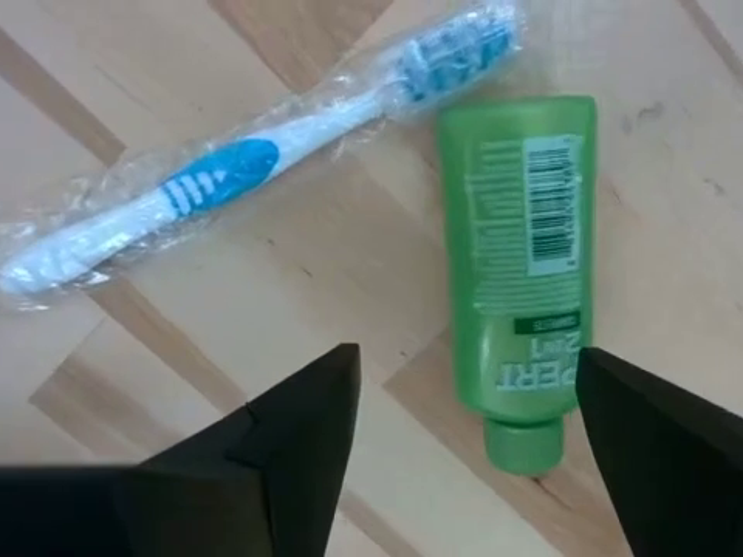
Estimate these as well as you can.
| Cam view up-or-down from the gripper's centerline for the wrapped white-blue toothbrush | up |
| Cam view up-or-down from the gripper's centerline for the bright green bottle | up |
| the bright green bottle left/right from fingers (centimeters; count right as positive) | 1.4 |
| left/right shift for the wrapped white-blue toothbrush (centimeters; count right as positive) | -5.9 |
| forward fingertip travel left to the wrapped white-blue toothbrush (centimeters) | 3.7 |
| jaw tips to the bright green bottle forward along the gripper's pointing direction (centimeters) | 1.8 |
